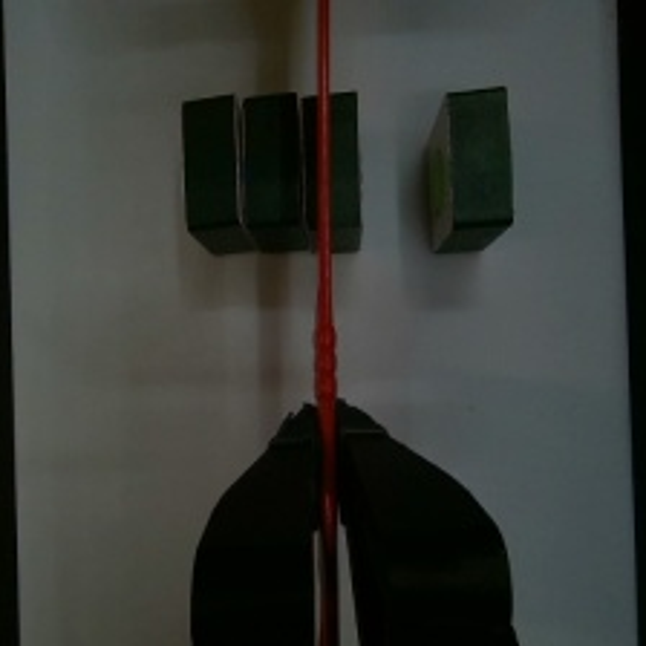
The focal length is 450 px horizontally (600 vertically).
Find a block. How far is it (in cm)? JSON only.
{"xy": [211, 128], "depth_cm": 16.3}
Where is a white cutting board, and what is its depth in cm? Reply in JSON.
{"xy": [151, 370], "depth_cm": 20.4}
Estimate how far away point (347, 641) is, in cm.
19.5
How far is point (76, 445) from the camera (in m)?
0.207
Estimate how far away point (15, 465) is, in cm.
21.0
